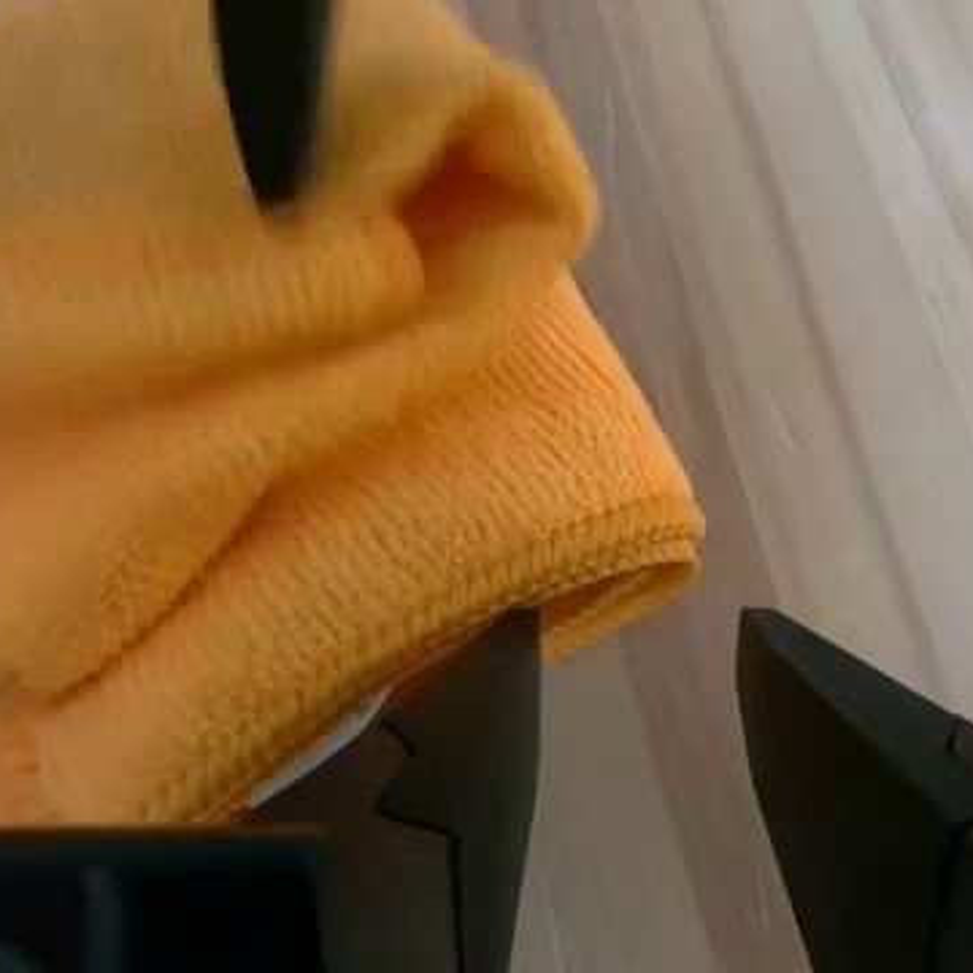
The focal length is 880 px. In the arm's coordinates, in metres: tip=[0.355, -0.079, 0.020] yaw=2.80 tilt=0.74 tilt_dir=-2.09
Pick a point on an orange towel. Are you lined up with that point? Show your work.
Orange towel: at (163, 447)
Spot straight below the gripper: (615, 674)
Gap right in the picture ≈ -0.058 m
Gap up in the picture ≈ 0.016 m
Picture right, in the arm's axes = (cos(yaw), sin(yaw)) = (cos(2.80), sin(2.80)) = (-0.942, 0.335)
Picture up, in the arm's axes = (-sin(yaw), cos(yaw)) = (-0.335, -0.942)
Move = gap right × picture right + gap up × picture up = -0.058 × (-0.942, 0.335) + 0.016 × (-0.335, -0.942) = (0.049, -0.035) m
Target = tip + move = (0.355, -0.079) + (0.049, -0.035) = (0.404, -0.114) m
Length of the move = √(0.049² + (-0.035)²) = 0.060 m
Lined up (within 0.02 m)? 0.060 ≥ 0.02, so no
